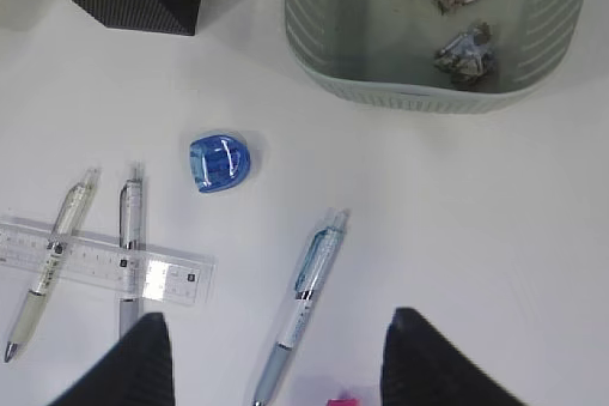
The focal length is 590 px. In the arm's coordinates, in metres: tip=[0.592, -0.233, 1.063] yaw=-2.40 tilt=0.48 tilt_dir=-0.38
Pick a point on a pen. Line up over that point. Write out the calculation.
Pen: pixel (326, 244)
Going straight down, the gripper lands at: (356, 241)
Gap right in the picture ≈ -0.020 m
Gap up in the picture ≈ -0.002 m
Picture right, in the arm's axes = (cos(yaw), sin(yaw)) = (cos(-2.40), sin(-2.40)) = (-0.737, -0.675)
Picture up, in the arm's axes = (-sin(yaw), cos(yaw)) = (0.675, -0.737)
Move = gap right × picture right + gap up × picture up = -0.020 × (-0.737, -0.675) + (-0.002) × (0.675, -0.737) = (0.013, 0.015) m
New position = tip + move = (0.592, -0.233) + (0.013, 0.015) = (0.605, -0.218) m
Length of the move = √(0.013² + 0.015²) = 0.01985 m
Lined up before the move (within 0.02 m)? 0.01985 < 0.02, so yes
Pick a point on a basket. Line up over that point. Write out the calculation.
Basket: pixel (365, 35)
Going straight down, the gripper lands at: (356, 241)
Gap right in the picture ≈ 0.005 m
Gap up in the picture ≈ 0.139 m
Picture right, in the arm's axes = (cos(yaw), sin(yaw)) = (cos(-2.40), sin(-2.40)) = (-0.737, -0.675)
Picture up, in the arm's axes = (-sin(yaw), cos(yaw)) = (0.675, -0.737)
Move = gap right × picture right + gap up × picture up = 0.005 × (-0.737, -0.675) + 0.139 × (0.675, -0.737) = (0.090, -0.106) m
New position = tip + move = (0.592, -0.233) + (0.090, -0.106) = (0.682, -0.339) m
Length of the move = √(0.090² + (-0.106)²) = 0.139 m
Lined up before the move (within 0.02 m)? 0.139 ≥ 0.02, so no
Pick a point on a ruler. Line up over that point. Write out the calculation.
Ruler: pixel (174, 277)
Going straight down, the gripper lands at: (356, 241)
Gap right in the picture ≈ -0.128 m
Gap up in the picture ≈ -0.025 m
Picture right, in the arm's axes = (cos(yaw), sin(yaw)) = (cos(-2.40), sin(-2.40)) = (-0.737, -0.675)
Picture up, in the arm's axes = (-sin(yaw), cos(yaw)) = (0.675, -0.737)
Move = gap right × picture right + gap up × picture up = -0.128 × (-0.737, -0.675) + (-0.025) × (0.675, -0.737) = (0.077, 0.105) m
New position = tip + move = (0.592, -0.233) + (0.077, 0.105) = (0.669, -0.128) m
Length of the move = √(0.077² + 0.105²) = 0.130 m
Lined up before the move (within 0.02 m)? 0.130 ≥ 0.02, so no
